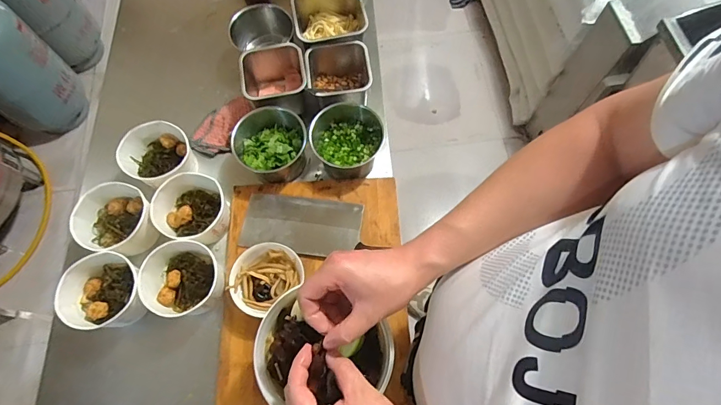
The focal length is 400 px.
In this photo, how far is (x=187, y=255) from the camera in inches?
26.60

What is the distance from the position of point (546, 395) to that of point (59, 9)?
2.103 meters

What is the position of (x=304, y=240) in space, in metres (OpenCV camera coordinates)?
(-0.097, 0.066, 0.685)

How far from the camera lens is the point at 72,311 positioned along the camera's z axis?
0.607 m

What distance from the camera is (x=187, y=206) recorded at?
2.236 ft

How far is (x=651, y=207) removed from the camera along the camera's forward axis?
0.225m

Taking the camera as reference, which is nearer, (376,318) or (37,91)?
(376,318)

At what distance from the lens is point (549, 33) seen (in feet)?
4.707

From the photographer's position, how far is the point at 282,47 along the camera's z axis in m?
0.767

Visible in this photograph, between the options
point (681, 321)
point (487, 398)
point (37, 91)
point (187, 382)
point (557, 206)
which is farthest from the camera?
point (37, 91)

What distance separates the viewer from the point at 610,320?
0.224m

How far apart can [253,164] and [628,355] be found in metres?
0.641

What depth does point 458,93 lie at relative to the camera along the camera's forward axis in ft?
6.238

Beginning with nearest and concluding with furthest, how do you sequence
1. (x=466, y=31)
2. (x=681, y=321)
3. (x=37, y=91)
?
(x=681, y=321) < (x=37, y=91) < (x=466, y=31)

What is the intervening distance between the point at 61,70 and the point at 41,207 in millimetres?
575

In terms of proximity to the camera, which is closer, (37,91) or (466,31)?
(37,91)

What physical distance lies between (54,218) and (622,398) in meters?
2.081

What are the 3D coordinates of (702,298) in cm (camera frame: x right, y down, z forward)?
(15.8, 4.4, 18.3)

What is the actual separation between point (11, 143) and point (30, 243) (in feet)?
1.356

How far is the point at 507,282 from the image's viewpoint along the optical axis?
328 mm

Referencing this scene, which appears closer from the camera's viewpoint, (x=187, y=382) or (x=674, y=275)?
(x=674, y=275)

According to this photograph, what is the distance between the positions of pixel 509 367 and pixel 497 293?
0.064 m

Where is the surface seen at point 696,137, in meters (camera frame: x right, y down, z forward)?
(0.219, -0.042, 0.258)
